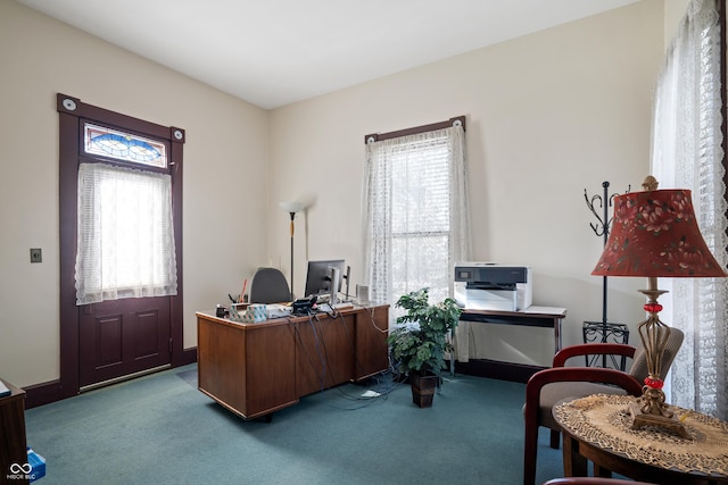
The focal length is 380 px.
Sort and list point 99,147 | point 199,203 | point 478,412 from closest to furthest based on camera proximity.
point 478,412 < point 99,147 < point 199,203

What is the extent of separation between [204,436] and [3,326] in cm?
189

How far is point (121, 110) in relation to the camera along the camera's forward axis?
369 centimetres

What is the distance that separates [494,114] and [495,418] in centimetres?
267

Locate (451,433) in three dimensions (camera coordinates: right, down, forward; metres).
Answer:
(0.58, 1.27, 2.54)

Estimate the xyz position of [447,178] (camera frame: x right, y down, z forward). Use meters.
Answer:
(0.84, -0.64, 3.85)

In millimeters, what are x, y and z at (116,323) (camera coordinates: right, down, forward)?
(-2330, 761, 3604)

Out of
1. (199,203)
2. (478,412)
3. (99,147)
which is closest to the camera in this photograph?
(478,412)

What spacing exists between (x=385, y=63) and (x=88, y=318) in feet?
12.3

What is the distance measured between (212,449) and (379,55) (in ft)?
12.1

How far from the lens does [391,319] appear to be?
4.08 metres

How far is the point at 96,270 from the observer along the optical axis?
3.43 m

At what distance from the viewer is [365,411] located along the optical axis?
9.48 feet

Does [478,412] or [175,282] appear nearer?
[478,412]

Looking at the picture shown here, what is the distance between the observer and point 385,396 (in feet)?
10.5

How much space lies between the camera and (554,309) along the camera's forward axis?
10.5 ft

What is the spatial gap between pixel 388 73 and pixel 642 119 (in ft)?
8.06

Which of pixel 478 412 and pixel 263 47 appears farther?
pixel 263 47

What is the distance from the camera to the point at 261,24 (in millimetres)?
3336

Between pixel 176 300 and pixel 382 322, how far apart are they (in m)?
2.23

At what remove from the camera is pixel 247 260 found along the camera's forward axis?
4961mm

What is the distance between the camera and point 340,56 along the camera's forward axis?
3891 millimetres
